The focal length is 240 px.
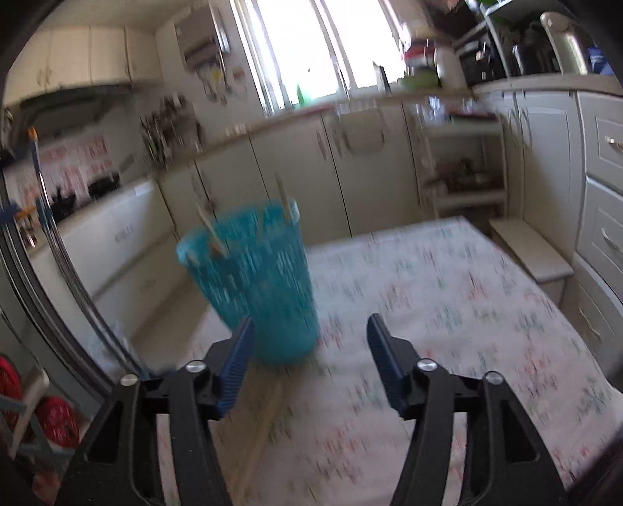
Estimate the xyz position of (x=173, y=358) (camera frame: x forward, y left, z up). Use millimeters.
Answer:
(910, 642, -453)

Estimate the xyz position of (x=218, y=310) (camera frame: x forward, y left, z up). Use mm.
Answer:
(222, 92, -48)

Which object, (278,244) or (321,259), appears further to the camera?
(321,259)

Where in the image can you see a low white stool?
(526,249)

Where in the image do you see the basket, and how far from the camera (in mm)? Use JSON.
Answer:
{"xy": [253, 280], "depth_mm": 195}

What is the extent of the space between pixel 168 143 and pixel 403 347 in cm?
202.5

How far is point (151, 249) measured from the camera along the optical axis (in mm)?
1185

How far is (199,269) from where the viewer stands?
18.8 centimetres

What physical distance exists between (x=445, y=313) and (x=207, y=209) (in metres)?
1.329

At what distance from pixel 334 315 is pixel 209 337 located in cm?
19.0

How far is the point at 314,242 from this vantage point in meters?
1.286

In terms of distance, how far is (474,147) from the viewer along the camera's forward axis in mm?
824

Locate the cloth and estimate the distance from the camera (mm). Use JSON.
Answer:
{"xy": [448, 311], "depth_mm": 252}

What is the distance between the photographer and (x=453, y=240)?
37.3cm

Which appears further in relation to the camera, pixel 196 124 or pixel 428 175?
pixel 196 124

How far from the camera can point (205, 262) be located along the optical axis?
181 mm

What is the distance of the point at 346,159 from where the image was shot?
101.6 cm

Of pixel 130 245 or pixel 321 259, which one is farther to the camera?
pixel 130 245

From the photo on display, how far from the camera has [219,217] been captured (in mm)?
1293

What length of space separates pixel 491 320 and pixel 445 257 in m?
0.153
